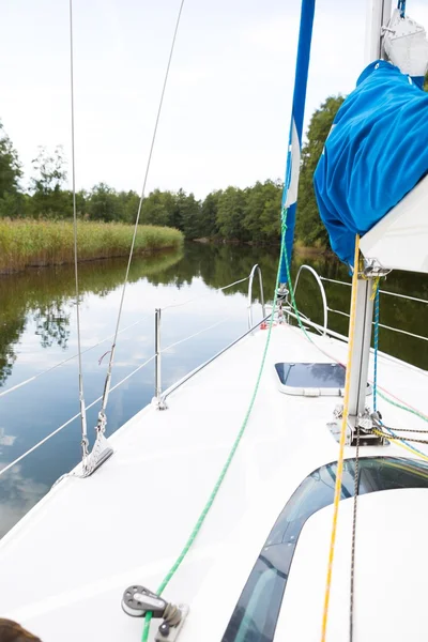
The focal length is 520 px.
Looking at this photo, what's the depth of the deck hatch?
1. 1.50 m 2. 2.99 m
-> 2.
